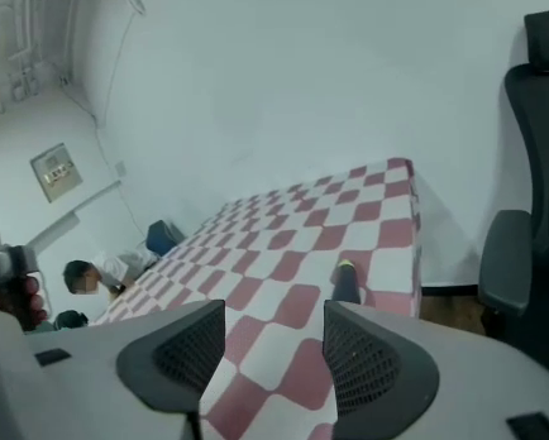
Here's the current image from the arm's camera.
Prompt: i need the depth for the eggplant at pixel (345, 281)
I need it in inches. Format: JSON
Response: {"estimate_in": 10.1}

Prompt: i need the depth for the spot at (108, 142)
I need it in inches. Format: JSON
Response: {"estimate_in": 67.1}

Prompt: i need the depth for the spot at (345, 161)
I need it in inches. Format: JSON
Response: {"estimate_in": 26.5}

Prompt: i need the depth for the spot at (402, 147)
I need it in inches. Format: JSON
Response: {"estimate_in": 21.1}

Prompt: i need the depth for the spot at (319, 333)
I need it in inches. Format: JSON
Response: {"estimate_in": 9.6}

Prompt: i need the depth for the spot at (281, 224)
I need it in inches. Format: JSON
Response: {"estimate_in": 22.9}

